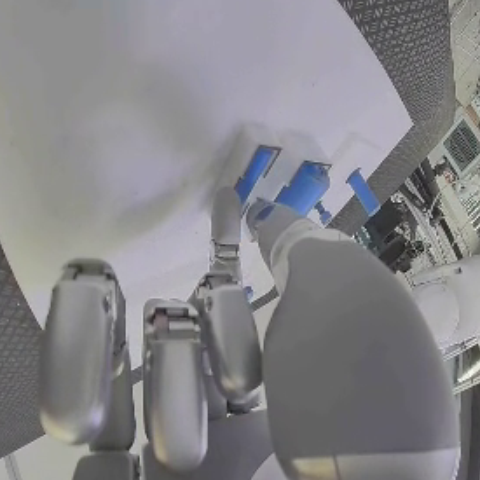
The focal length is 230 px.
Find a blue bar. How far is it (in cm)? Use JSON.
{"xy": [309, 185], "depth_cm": 14.3}
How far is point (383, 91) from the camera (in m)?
0.160
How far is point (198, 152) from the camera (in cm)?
10.7
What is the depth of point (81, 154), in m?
0.068
